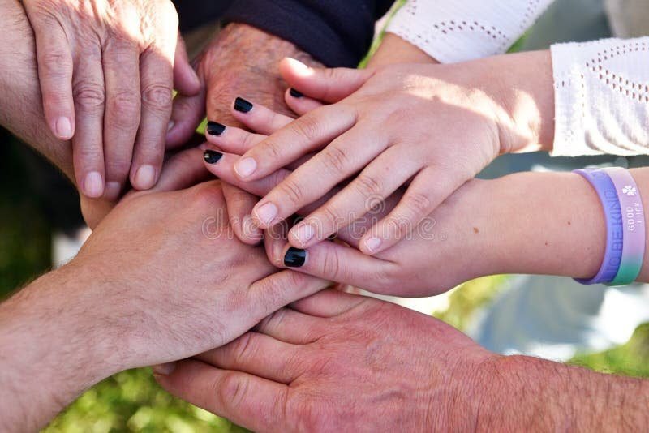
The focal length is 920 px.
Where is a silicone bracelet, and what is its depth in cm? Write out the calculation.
Pixel: (629, 225)
Endpoints: (625, 169), (632, 281)
Span in the image = √((632 - 625)² + (281 - 169)²) = 112 px
True span ≈ 5.8 cm
Distance = focal length · true span / span in the image = 920 · 5.8 / 112 = 47.6 cm
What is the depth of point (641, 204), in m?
0.473
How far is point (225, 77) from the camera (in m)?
0.557
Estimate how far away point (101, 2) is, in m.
0.507
